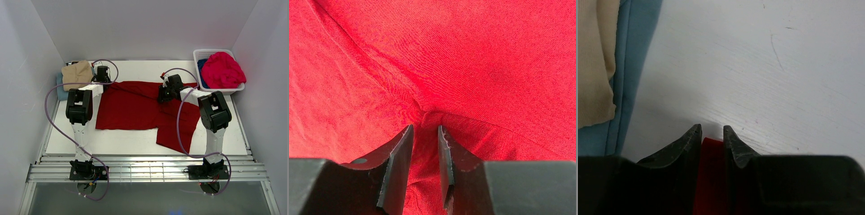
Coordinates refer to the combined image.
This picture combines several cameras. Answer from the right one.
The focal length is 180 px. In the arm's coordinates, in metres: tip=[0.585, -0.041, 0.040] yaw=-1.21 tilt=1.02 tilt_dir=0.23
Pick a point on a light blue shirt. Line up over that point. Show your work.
Light blue shirt: pixel (634, 53)
Spot straight below the gripper: (708, 129)
Offset right in the picture: about -0.067 m
Offset up in the picture: about 0.065 m
Picture right, in the arm's axes = (cos(yaw), sin(yaw)) = (cos(-1.21), sin(-1.21)) = (0.353, -0.936)
Picture up, in the arm's axes = (-sin(yaw), cos(yaw)) = (0.936, 0.353)
Move = offset right * picture right + offset up * picture up = -0.067 * (0.353, -0.936) + 0.065 * (0.936, 0.353) = (0.037, 0.086) m
New position = tip + move = (0.585, -0.041) + (0.037, 0.086) = (0.622, 0.045) m
Length of the move = sqrt(0.037^2 + 0.086^2) = 0.094 m
Lined up before the move (within 0.02 m)? 0.094 >= 0.02, so no
